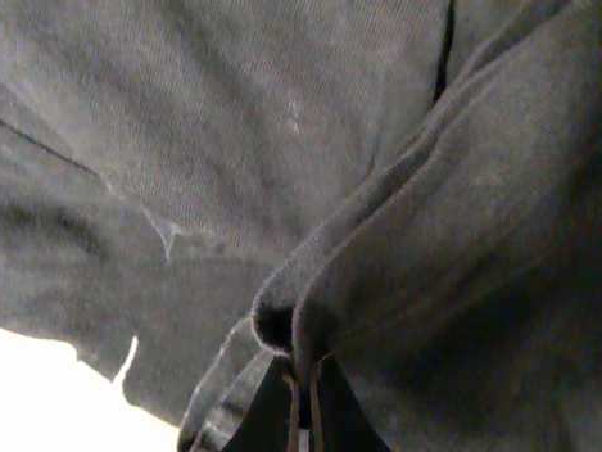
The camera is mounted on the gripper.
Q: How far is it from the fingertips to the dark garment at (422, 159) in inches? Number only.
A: 2.2
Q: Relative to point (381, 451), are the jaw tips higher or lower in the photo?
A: higher
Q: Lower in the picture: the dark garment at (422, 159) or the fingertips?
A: the fingertips
